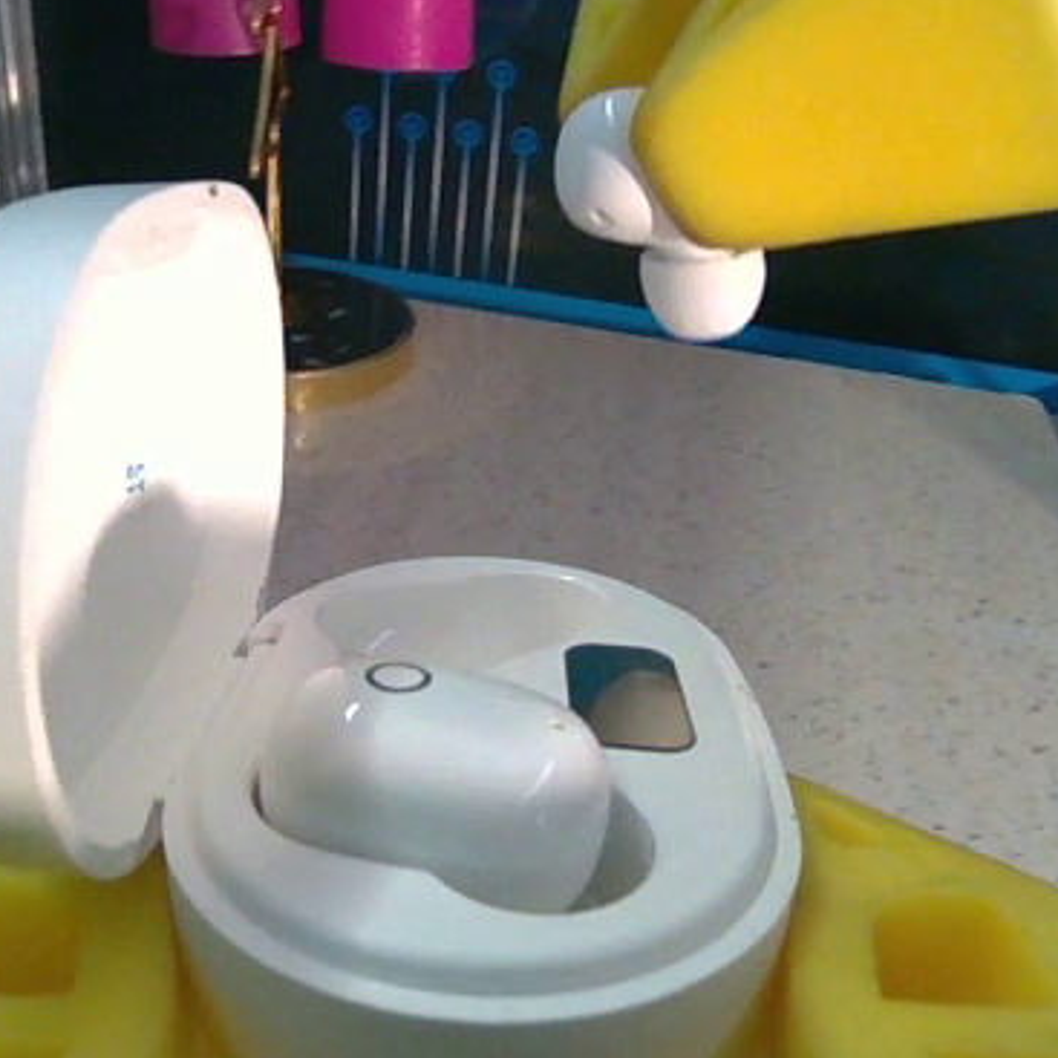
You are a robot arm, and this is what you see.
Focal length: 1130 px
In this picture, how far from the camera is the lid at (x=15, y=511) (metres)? The camera is 0.049 metres from the lid at (x=15, y=511).
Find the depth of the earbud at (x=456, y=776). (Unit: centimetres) The earbud at (x=456, y=776) sits about 6.2 centimetres away.
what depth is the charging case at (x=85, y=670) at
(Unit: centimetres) 7.3 centimetres from the camera.
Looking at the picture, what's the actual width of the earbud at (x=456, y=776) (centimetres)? Around 1.2 centimetres across.
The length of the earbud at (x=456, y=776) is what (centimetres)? My estimate is 2.0 centimetres.
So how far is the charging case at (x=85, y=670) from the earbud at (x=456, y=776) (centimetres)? I'd say 2.7 centimetres.
